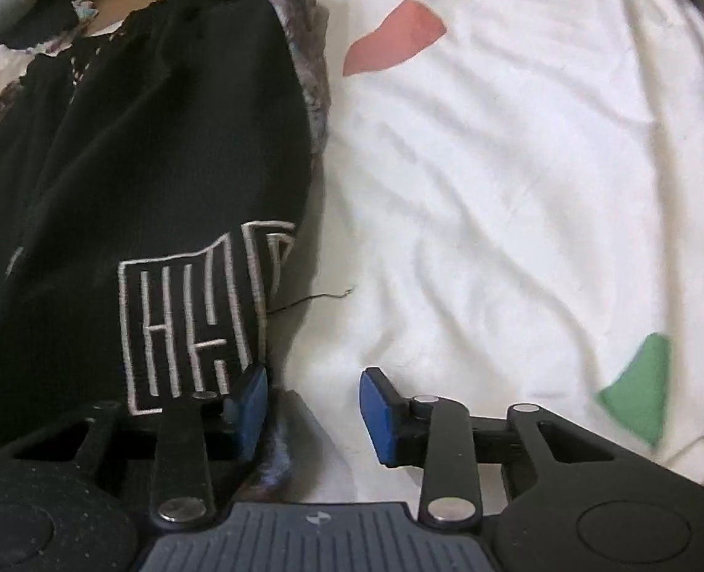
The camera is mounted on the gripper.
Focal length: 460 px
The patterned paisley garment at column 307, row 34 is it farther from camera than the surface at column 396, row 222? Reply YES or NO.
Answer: YES.
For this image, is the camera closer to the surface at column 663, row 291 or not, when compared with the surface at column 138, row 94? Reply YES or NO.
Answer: YES.
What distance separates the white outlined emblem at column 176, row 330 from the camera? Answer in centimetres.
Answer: ~17.1 centimetres.
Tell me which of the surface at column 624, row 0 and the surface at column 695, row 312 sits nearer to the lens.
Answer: The surface at column 695, row 312.
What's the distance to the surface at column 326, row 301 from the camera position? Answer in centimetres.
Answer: ~19.5 centimetres.
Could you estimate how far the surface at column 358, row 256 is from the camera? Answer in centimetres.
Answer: ~20.4 centimetres.
